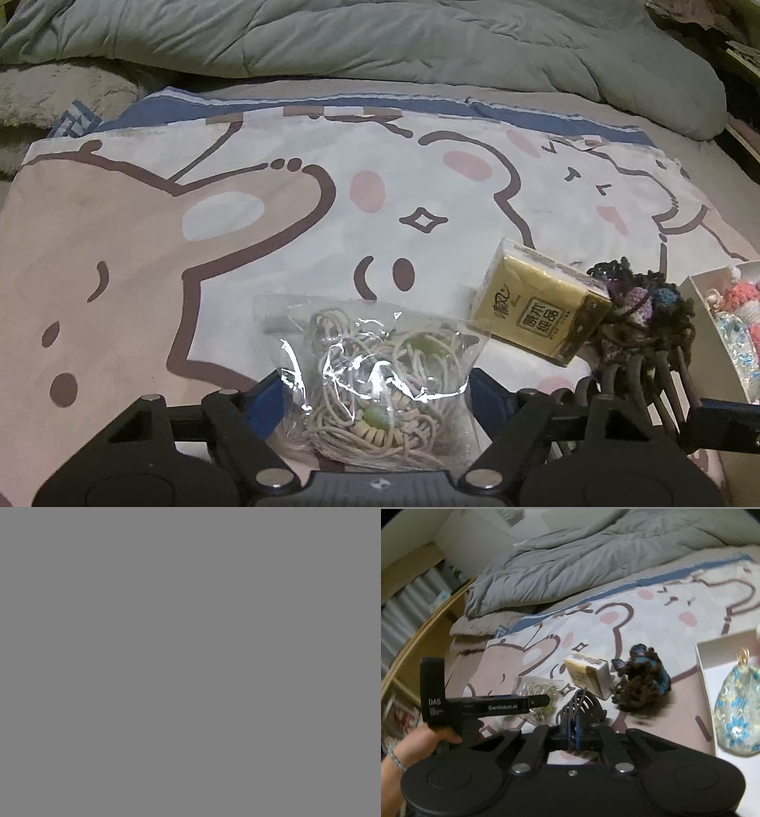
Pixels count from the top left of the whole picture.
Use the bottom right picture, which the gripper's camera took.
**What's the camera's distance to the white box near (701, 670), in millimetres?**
152 millimetres.

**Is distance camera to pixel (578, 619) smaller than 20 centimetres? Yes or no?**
No.

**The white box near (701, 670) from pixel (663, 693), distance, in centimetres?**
5.0 centimetres.

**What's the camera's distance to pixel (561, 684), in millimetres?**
317 millimetres.

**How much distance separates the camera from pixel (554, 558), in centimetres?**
63.4 centimetres.

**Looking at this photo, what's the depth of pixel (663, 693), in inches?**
6.8 inches.

